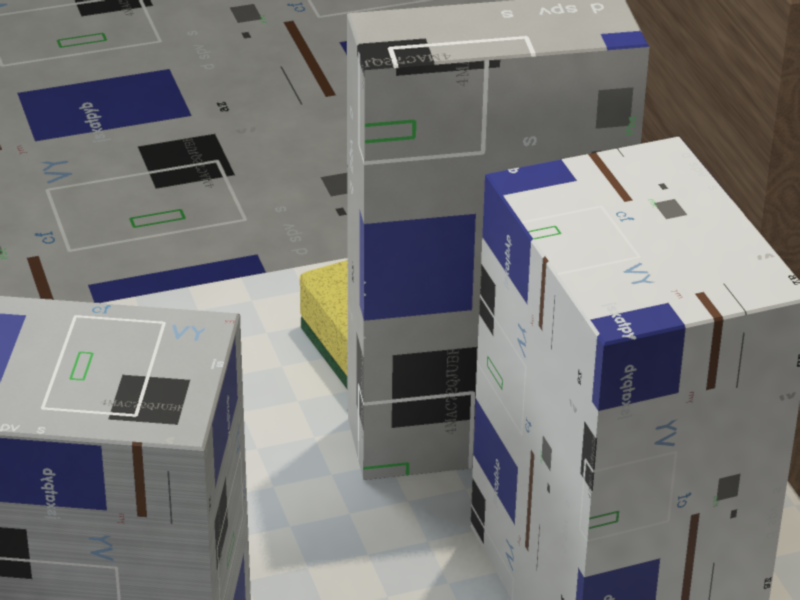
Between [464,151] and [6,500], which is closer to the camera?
[6,500]

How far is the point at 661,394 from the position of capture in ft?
2.282

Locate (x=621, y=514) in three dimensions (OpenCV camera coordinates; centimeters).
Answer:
(7.0, 6.8, 72.1)

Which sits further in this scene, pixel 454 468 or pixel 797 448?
pixel 797 448

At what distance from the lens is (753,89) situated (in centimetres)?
163.7

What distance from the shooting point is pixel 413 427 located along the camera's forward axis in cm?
84.8

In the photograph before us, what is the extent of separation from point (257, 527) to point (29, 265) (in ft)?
5.085

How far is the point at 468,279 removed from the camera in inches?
31.94

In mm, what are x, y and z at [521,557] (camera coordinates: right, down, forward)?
(42, 89, 790)

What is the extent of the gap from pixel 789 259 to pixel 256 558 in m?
0.941

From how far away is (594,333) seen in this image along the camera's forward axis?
68.0 cm

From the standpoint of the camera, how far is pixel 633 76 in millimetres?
772

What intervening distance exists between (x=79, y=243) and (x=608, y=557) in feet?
5.592

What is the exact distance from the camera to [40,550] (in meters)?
0.654

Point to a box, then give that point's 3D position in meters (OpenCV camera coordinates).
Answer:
(428, 189), at (0.010, -0.038, 0.785)

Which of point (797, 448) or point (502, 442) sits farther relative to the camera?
point (797, 448)

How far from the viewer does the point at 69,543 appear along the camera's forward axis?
651 millimetres

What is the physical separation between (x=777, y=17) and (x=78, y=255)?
99.5 cm
